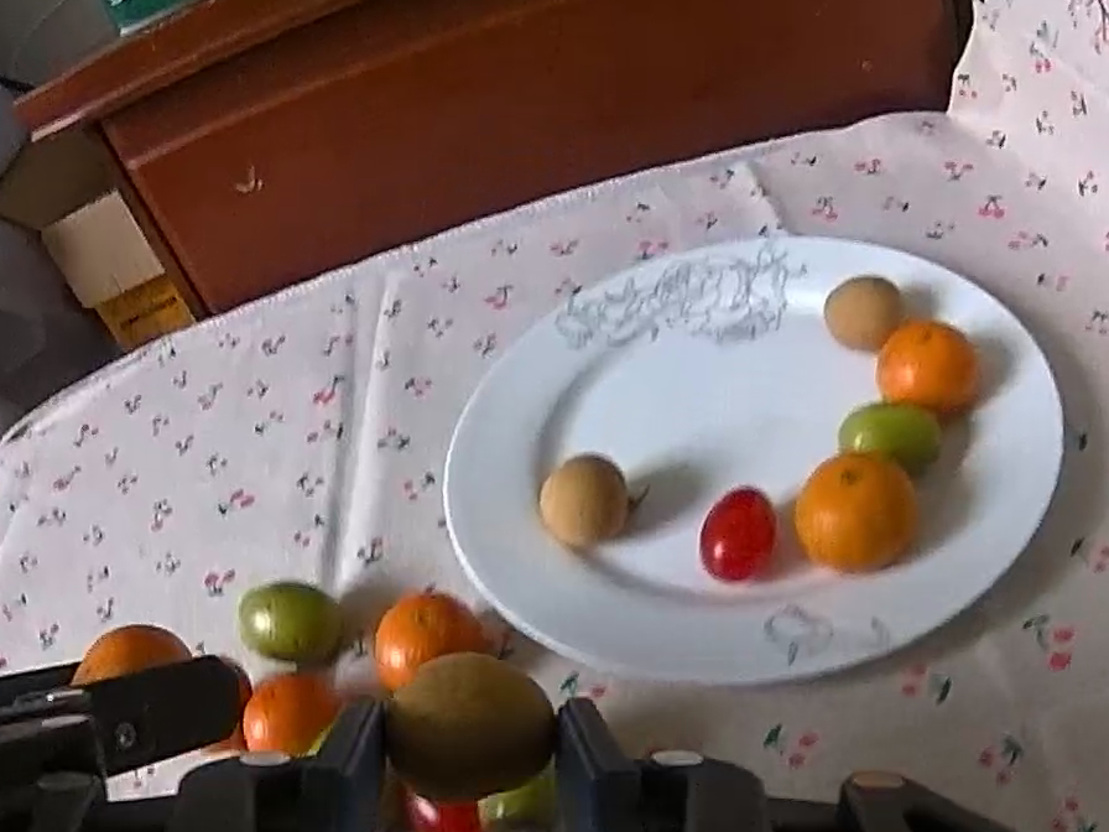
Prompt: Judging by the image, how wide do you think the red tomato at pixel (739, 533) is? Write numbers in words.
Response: Two centimetres.

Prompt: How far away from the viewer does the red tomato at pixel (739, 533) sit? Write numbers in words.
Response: Twenty-five centimetres.

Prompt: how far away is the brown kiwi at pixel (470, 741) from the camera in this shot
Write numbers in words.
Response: Fourteen centimetres.

